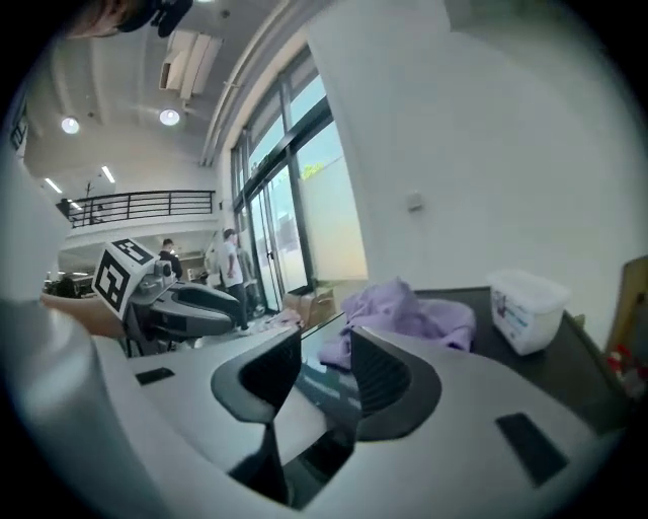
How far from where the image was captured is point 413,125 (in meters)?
0.66

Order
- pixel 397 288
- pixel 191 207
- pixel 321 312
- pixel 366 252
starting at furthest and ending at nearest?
pixel 191 207 > pixel 321 312 > pixel 366 252 > pixel 397 288

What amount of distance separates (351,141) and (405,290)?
3.552 feet

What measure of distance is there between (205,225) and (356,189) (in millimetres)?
4832

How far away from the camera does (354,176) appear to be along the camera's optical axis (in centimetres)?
97.8

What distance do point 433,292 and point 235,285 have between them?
2677mm

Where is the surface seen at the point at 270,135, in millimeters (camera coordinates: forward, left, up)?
(2272, 1018, 2143)

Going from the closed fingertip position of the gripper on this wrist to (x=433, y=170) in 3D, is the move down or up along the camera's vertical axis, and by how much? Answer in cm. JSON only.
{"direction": "up", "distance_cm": 49.6}

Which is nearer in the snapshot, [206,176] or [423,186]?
[423,186]

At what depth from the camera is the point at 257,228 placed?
2876 millimetres

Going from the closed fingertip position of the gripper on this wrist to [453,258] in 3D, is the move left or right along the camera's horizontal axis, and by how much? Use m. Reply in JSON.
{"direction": "right", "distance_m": 0.671}

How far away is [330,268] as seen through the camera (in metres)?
1.67

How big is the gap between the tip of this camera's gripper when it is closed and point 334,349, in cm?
21.2

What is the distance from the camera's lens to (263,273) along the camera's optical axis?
2930 mm

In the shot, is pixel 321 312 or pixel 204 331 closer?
pixel 204 331

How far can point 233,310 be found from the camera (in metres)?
0.18

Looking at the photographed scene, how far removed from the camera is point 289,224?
2.10 m

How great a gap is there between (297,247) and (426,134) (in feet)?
5.94

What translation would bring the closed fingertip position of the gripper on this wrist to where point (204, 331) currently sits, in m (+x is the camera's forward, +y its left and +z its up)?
(0.028, 0.133, -0.036)

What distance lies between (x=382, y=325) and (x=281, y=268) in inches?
92.24

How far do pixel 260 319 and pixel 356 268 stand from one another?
2.29m

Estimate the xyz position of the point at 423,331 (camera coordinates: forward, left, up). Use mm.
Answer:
(250, -189, -153)

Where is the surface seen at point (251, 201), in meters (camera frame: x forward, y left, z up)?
(2.957, 1.599, 1.110)

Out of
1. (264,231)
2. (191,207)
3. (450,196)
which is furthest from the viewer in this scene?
(191,207)

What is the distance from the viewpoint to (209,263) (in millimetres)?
3458

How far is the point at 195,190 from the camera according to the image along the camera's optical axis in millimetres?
3627
